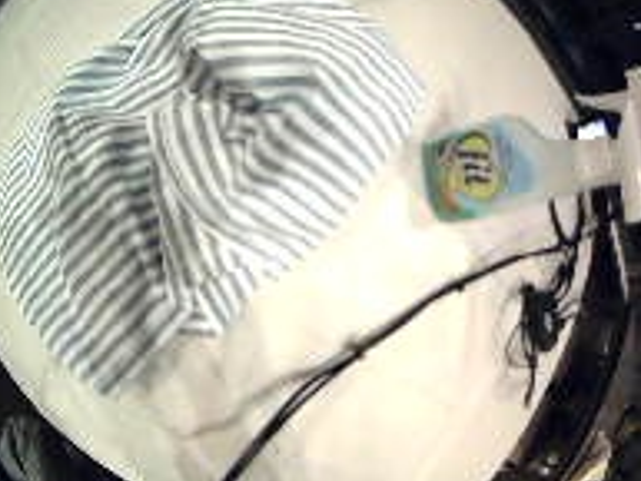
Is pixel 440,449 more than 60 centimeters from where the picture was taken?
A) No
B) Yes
A)

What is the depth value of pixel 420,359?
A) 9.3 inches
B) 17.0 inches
A)

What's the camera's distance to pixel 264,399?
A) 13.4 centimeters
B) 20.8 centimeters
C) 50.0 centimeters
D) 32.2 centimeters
B)

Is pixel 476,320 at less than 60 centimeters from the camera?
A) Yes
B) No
A)

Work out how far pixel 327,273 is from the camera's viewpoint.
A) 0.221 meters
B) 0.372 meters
A)

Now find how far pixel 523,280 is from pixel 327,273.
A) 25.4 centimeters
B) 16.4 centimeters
A)

